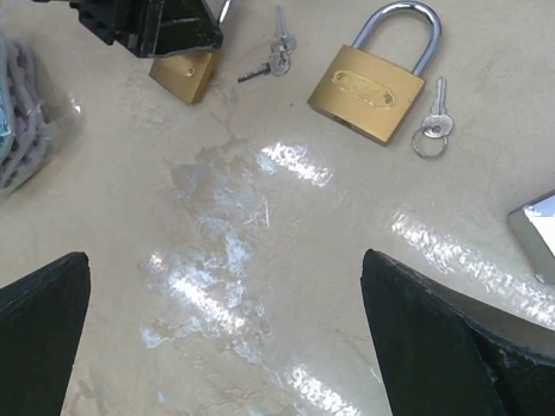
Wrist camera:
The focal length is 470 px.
The arm's lateral step to align the jaws with the brass padlock @ 365,91 is 9.8 centimeters to the right.
Straight-line range from the fingertips to the small key @ 437,125: 23.8 centimeters.
The fingertips would come level with the brass padlock @ 365,91 after a forward move of 19.2 centimeters.
